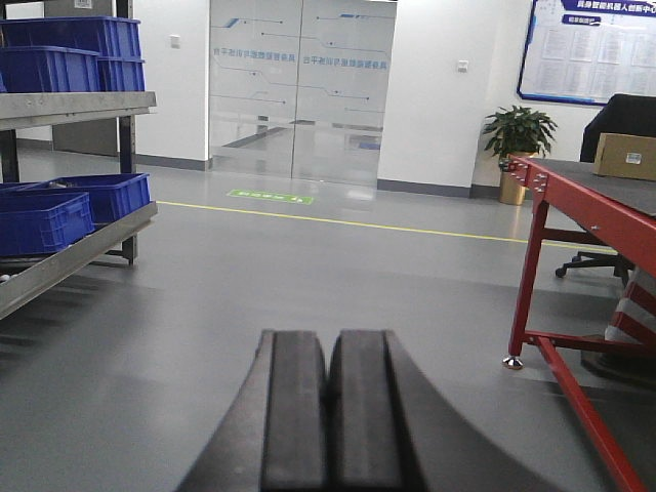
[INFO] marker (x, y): No marker in view.
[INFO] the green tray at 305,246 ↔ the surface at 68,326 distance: Not in view.
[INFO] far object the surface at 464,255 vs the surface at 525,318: The surface at 464,255.
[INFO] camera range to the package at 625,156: 176 centimeters.
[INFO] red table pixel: 584,200
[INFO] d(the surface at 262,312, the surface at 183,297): 39 centimeters.
